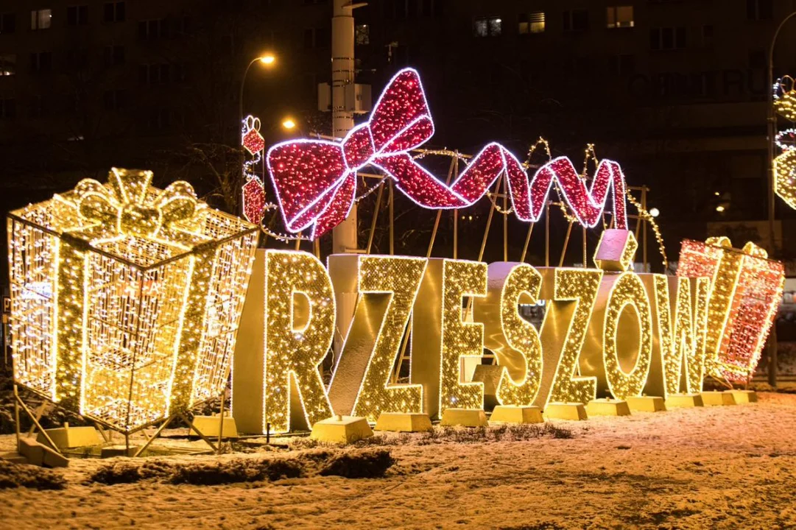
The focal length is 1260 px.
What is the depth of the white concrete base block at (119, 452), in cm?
1187.5
